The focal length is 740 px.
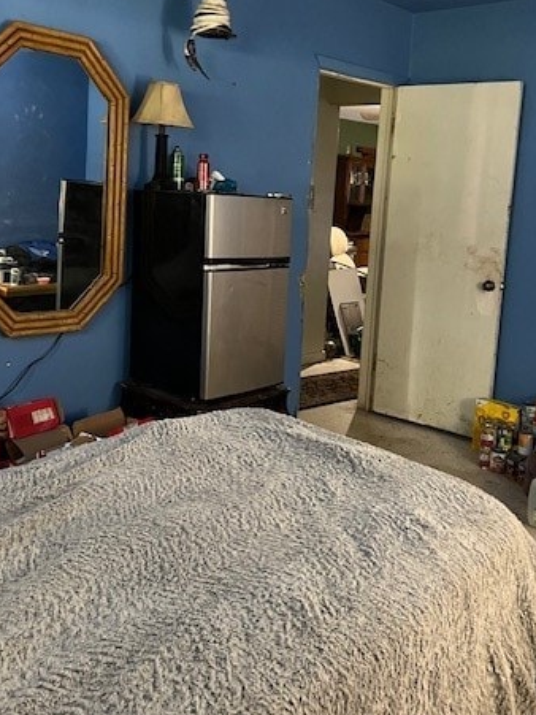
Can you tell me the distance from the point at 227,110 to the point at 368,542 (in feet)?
8.33

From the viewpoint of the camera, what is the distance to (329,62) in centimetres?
381

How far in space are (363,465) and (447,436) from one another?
2699 millimetres

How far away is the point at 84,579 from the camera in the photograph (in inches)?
48.8

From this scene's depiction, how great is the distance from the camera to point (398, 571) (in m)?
1.31

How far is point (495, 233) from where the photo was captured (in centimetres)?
397

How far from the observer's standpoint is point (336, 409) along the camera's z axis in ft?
15.2

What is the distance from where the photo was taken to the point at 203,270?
9.21ft

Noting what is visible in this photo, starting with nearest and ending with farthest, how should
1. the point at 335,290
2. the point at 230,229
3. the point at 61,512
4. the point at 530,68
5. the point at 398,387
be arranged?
the point at 61,512 < the point at 230,229 < the point at 530,68 < the point at 398,387 < the point at 335,290

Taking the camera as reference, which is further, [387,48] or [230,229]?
[387,48]

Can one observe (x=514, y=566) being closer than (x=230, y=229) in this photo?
Yes

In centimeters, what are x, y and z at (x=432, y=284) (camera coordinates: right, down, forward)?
(96, -43, 426)

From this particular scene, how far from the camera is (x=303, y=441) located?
1858 mm

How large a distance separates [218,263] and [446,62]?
226 centimetres

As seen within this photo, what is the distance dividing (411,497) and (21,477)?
0.82 m

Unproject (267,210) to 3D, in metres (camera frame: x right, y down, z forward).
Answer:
(0.00, -0.60, 2.95)

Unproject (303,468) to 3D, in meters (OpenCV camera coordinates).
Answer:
(0.08, 0.26, 1.72)

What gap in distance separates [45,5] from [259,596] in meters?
2.44

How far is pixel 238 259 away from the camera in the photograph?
2.89 metres

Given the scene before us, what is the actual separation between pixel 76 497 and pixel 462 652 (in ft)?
2.56

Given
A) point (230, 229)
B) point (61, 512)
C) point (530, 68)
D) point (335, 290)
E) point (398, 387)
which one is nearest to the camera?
point (61, 512)

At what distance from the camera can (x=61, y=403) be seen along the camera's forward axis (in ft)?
10.2

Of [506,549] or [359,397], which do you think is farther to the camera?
[359,397]
